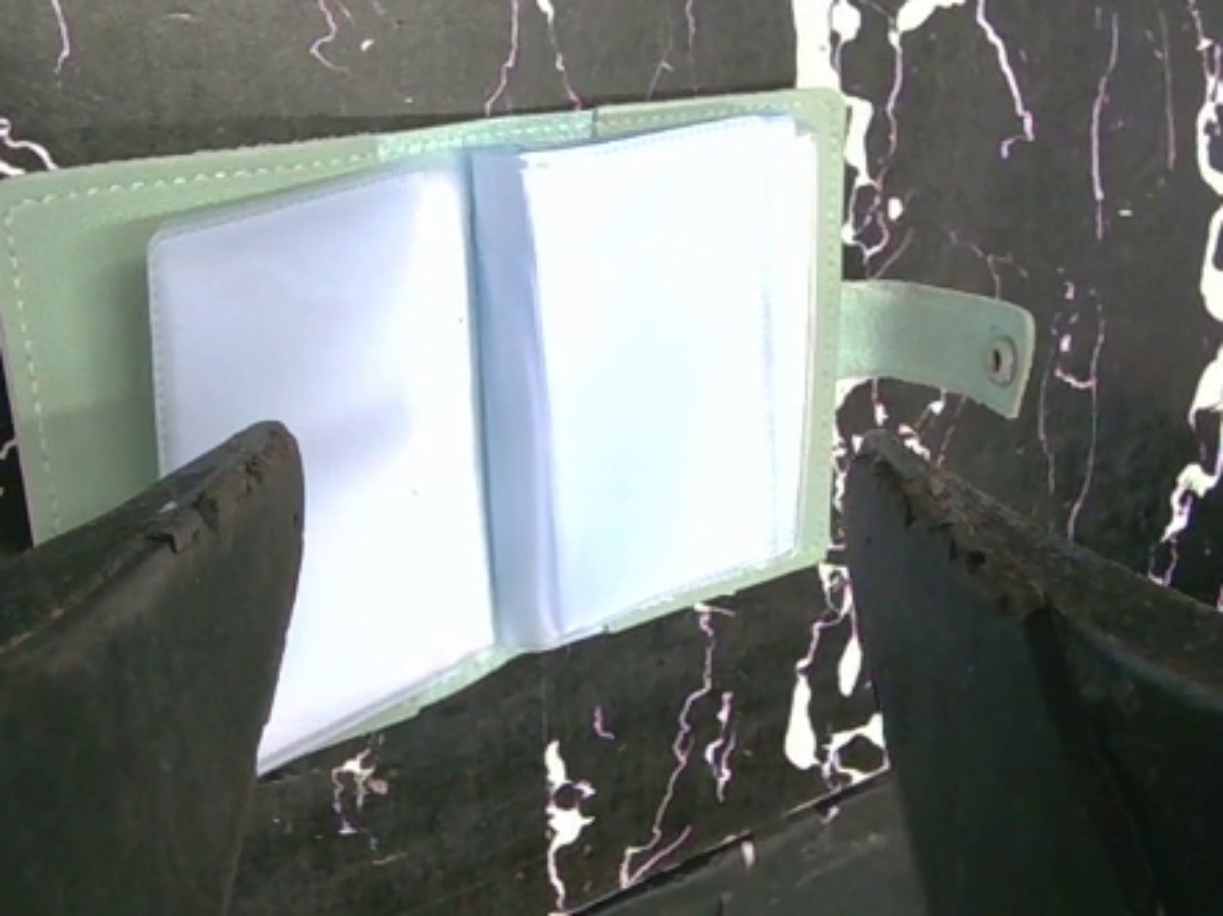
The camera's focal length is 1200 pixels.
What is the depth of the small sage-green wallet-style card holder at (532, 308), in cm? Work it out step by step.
Physical span ≈ 18.2 cm
Opposite edges: (27, 488), (1029, 345)
Apparent span = √((1029 − 27)² + (488 − 345)²) = 1012 px
Depth = focal length × physical span / apparent span = 1200 × 18.2 / 1012 = 21.6 cm
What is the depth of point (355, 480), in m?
0.199
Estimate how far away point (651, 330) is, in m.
0.221
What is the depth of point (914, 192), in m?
0.261
